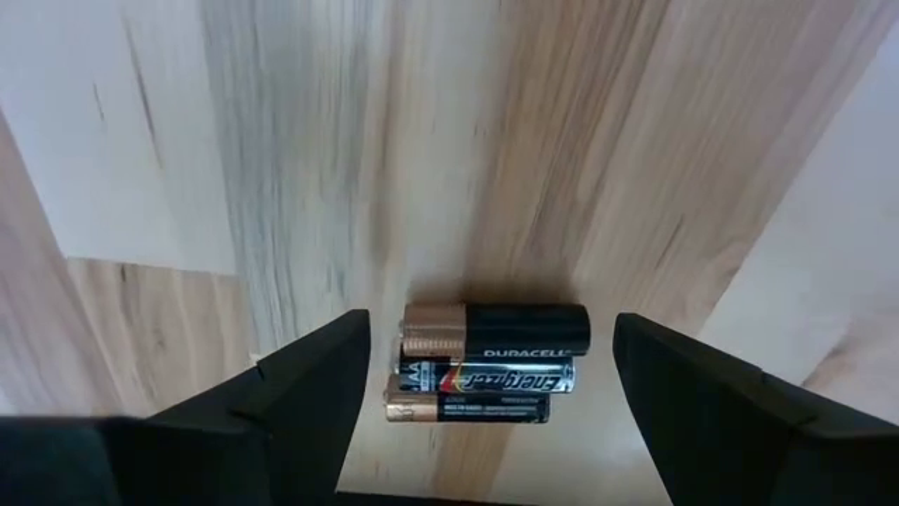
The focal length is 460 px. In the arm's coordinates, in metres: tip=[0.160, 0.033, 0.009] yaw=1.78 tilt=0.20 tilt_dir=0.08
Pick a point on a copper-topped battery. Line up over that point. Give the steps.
Copper-topped battery: at (431, 325)
Where the gripper would land: (495, 322)
Error right in the picture ≈ -0.016 m
Error up in the picture ≈ -0.003 m
Picture right, in the arm's axes = (cos(yaw), sin(yaw)) = (cos(1.78), sin(1.78)) = (-0.208, 0.978)
Picture up, in the arm's axes = (-sin(yaw), cos(yaw)) = (-0.978, -0.208)
Move = error right * picture right + error up * picture up = -0.016 * (-0.208, 0.978) + (-0.003) * (-0.978, -0.208) = (0.006, -0.015) m
Target = tip + move = (0.160, 0.033) + (0.006, -0.015) = (0.166, 0.018) m
Length of the move = sqrt(0.006^2 + (-0.015)^2) = 0.016 m
Lined up already (within 0.02 m)? 0.016 < 0.02, so yes
